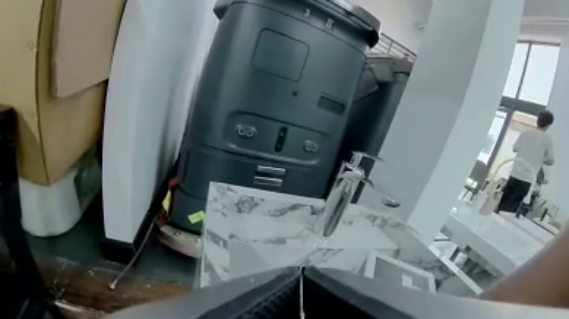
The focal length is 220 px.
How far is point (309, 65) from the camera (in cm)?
65.8
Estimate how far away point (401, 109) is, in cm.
71.2
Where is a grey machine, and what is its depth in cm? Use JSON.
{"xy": [285, 106], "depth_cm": 68.0}
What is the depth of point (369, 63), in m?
1.049
